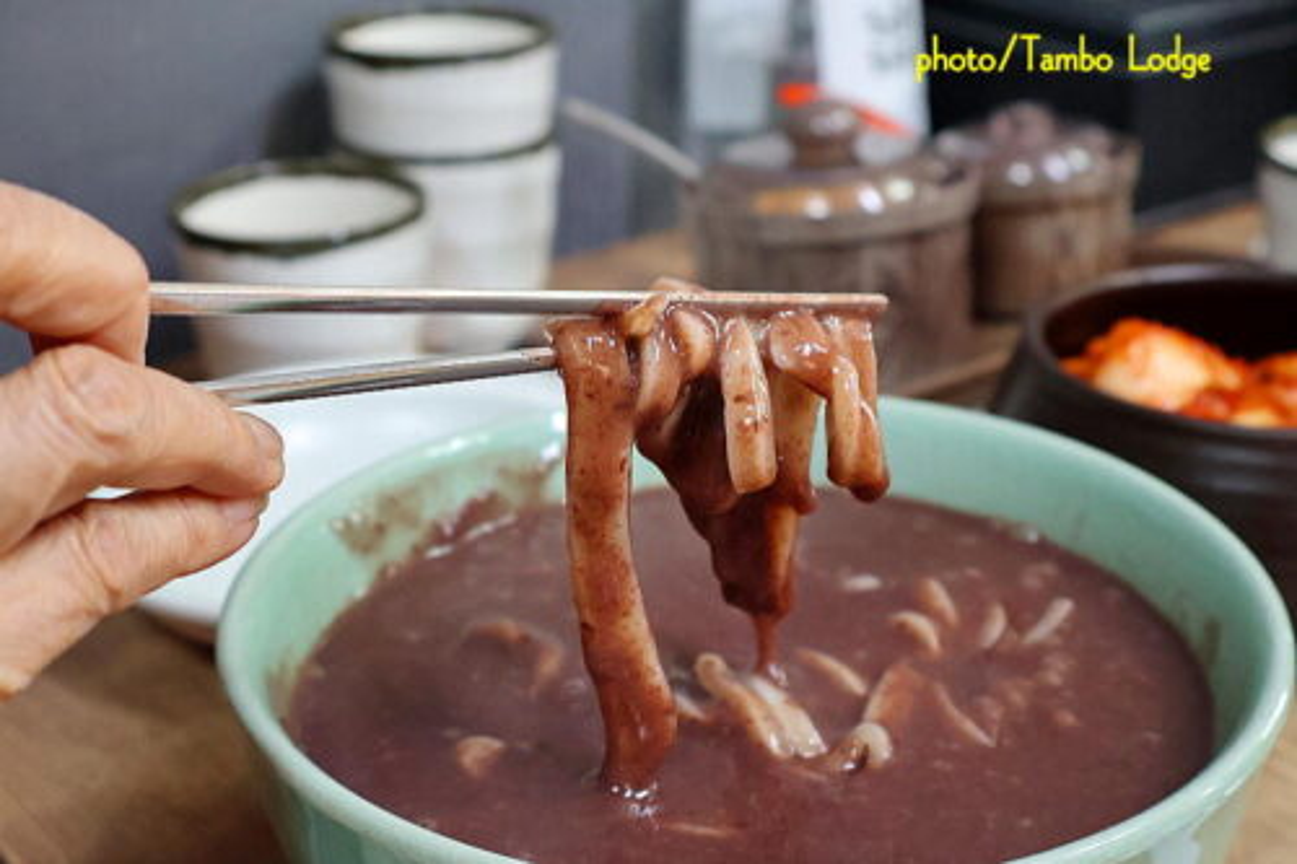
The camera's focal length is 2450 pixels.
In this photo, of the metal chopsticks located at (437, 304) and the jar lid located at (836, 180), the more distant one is the jar lid.
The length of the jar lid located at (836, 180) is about 84 millimetres.
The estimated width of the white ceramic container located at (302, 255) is 77 millimetres.
